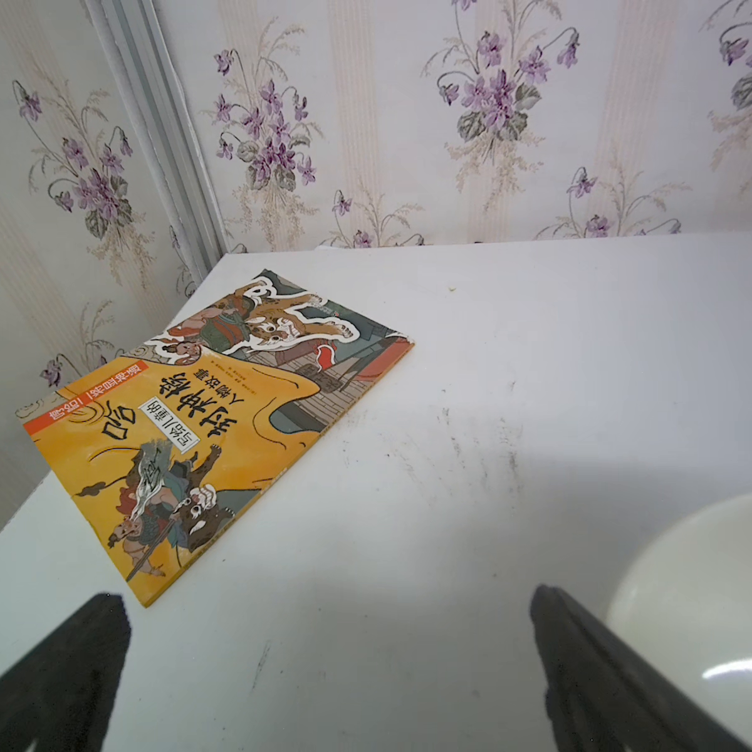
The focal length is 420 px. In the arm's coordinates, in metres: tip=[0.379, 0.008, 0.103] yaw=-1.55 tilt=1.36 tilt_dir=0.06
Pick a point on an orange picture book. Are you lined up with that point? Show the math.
Orange picture book: pixel (172, 434)
Spot straight below the gripper: (369, 733)
Error right in the image ≈ -0.118 m
Error up in the image ≈ 0.146 m
Image right, in the arm's axes = (cos(yaw), sin(yaw)) = (cos(-1.55), sin(-1.55)) = (0.021, -1.000)
Image up, in the arm's axes = (-sin(yaw), cos(yaw)) = (1.000, 0.021)
Move = error right * image right + error up * image up = -0.118 * (0.021, -1.000) + 0.146 * (1.000, 0.021) = (0.144, 0.121) m
New position = tip + move = (0.379, 0.008) + (0.144, 0.121) = (0.523, 0.129) m
Distance to move = sqrt(0.144^2 + 0.121^2) = 0.188 m
Lined up (within 0.02 m)? 0.188 >= 0.02, so no
